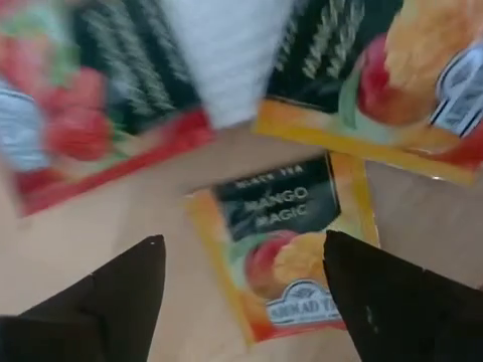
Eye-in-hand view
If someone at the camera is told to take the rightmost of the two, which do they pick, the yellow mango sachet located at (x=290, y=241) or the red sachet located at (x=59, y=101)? the yellow mango sachet
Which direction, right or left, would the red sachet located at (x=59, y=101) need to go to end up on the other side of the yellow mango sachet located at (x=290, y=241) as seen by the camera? right
